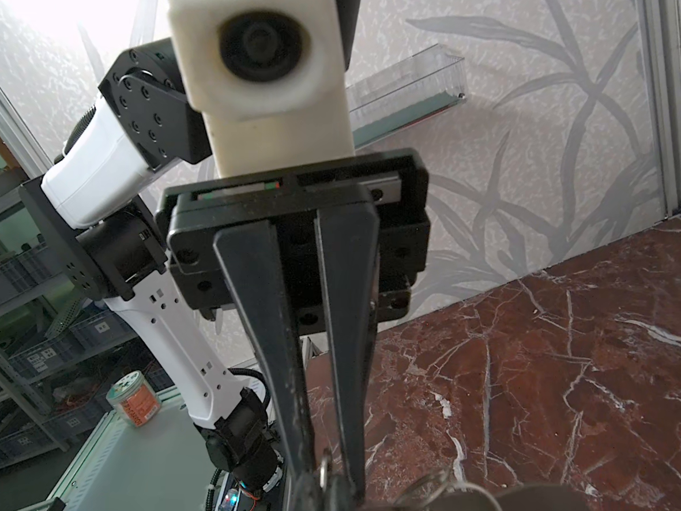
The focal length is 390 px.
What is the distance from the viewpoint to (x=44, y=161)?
70.1cm

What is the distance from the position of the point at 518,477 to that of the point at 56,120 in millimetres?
881

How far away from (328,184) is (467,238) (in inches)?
26.78

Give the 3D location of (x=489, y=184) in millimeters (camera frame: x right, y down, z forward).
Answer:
(270, -121, 740)

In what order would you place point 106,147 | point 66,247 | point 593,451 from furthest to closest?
1. point 593,451
2. point 66,247
3. point 106,147

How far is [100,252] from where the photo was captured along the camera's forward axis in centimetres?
38.0

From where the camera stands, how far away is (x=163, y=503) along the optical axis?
2.001ft

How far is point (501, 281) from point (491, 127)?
288mm

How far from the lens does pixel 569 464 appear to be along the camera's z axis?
42.2cm

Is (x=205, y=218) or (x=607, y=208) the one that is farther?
(x=607, y=208)

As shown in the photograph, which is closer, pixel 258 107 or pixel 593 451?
pixel 258 107

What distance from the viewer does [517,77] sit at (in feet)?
2.213

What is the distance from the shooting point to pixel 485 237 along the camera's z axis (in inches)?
30.61

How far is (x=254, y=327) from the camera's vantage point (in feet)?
0.371

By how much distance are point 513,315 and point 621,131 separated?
1.176 feet

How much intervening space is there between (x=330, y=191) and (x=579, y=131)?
2.371 ft

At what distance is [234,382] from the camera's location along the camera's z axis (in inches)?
20.01

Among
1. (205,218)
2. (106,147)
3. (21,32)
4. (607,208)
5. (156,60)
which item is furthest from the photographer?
(607,208)

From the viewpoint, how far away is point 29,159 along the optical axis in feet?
2.256

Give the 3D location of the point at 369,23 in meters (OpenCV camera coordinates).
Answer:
(0.043, -0.347, 0.641)

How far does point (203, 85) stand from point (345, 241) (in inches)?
2.31

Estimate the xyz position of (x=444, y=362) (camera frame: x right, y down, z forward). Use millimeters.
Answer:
(162, 159, 621)

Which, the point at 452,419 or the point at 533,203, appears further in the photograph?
the point at 533,203
